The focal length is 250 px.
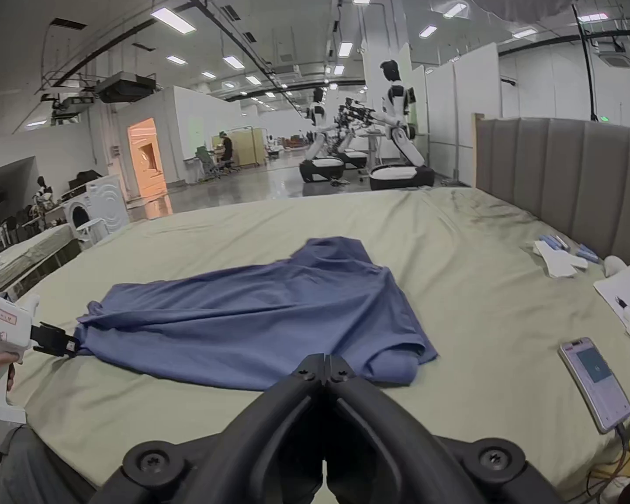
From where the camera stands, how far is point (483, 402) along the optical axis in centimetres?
19.6

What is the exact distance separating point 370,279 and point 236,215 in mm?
704

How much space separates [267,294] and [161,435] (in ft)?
0.923

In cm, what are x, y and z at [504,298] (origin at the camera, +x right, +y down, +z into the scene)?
(31.7, 7.8, 33.3)

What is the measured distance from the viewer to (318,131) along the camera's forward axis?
3.611m

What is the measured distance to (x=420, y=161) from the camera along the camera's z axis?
244.2 centimetres

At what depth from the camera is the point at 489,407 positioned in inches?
7.41

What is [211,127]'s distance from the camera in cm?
694.6

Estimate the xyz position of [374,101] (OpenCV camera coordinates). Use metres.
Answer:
(1.400, -3.634, 5.176)

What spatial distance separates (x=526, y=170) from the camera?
0.635 meters

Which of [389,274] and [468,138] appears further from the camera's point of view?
[468,138]

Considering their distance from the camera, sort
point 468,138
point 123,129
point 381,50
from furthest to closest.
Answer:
point 123,129 > point 381,50 > point 468,138

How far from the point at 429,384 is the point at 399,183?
246.1 cm

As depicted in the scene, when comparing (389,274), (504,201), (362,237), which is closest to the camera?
(389,274)

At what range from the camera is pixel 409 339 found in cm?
29.0

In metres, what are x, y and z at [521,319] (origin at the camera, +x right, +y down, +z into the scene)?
(0.314, 0.103, 0.283)

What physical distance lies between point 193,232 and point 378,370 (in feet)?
2.620

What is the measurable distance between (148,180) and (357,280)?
845.2cm

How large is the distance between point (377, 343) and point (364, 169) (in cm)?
474.4

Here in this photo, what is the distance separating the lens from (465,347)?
0.270 metres

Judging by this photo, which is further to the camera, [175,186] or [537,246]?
[175,186]

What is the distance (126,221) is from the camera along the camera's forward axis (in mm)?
2499

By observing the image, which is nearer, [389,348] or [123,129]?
[389,348]
